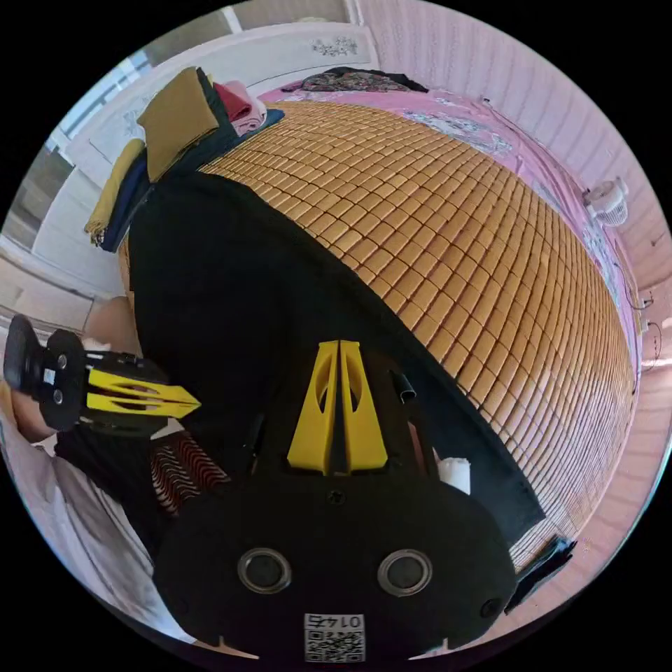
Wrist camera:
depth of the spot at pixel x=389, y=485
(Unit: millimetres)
46 mm
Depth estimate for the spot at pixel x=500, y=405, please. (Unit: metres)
0.195 m
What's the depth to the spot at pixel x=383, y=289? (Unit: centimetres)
23.3 cm
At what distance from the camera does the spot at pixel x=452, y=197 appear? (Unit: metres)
0.256 m
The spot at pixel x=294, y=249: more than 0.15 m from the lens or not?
yes
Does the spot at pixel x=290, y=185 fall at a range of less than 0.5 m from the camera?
yes
